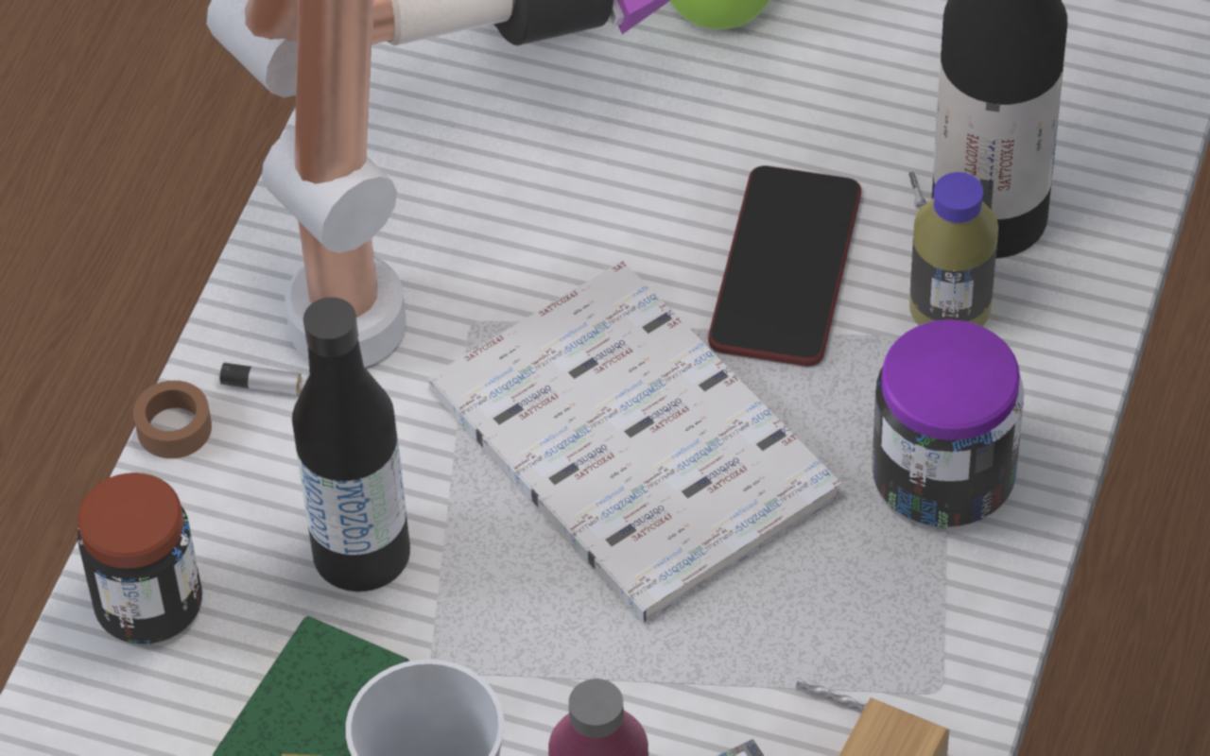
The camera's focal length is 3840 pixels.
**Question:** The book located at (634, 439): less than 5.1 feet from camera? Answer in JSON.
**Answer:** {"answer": false}

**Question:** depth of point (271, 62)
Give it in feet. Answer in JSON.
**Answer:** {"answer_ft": 7.6}

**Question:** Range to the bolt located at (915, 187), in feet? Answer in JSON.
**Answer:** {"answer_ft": 8.2}

